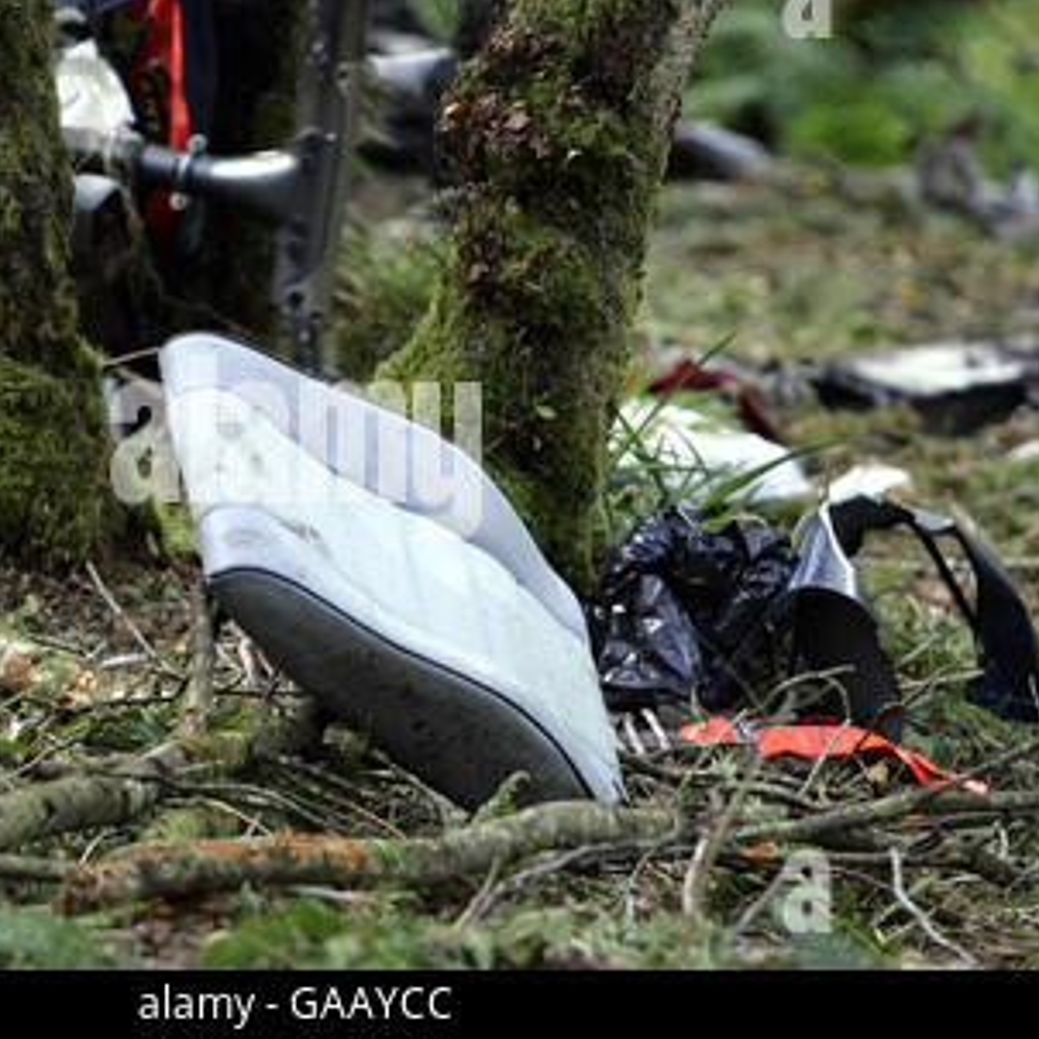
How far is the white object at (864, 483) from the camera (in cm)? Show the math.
Opposite edges: (828, 486), (911, 476)
True span ≈ 22.3 cm
Apparent span = √((911 − 828)² + (486 − 476)²) = 84 px
Focal length ≈ 2970 px
Distance = focal length × true span / apparent span = 2970 × 22.3 / 84 = 788.5 cm
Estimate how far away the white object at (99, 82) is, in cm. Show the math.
Opposite edges: (93, 41), (93, 131)
True span ≈ 25.2 cm
Apparent span = 131 − 41 = 90 px
Distance = focal length × true span / apparent span = 2970 × 25.2 / 90 = 831.6 cm
